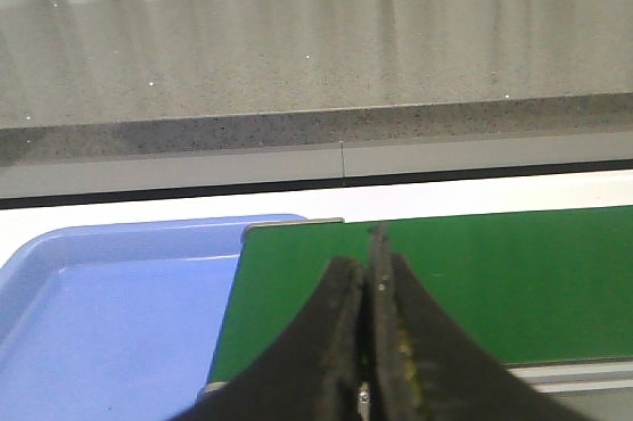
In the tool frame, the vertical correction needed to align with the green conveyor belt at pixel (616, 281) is 12.6 centimeters down.
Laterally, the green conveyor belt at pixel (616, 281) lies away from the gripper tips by 16.5 centimeters to the right.
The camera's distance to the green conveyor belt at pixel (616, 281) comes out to 36.4 centimeters.
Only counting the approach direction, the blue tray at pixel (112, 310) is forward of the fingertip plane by 28.9 centimeters.
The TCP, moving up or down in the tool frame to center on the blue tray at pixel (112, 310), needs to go 19.5 centimeters down.
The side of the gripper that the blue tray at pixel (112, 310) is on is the left.
